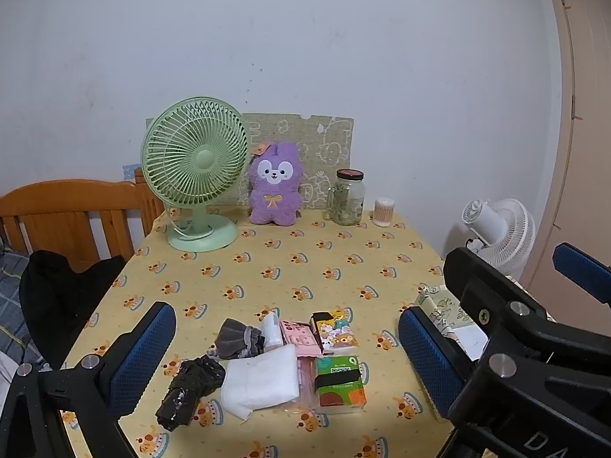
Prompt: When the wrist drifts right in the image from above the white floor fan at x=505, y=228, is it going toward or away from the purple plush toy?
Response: away from

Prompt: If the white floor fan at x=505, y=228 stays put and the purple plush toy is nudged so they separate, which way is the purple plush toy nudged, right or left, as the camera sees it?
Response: left

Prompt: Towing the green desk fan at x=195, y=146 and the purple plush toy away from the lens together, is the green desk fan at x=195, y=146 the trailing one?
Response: yes

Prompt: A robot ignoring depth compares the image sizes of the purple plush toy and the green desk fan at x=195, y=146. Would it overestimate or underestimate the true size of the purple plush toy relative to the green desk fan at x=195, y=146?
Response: underestimate

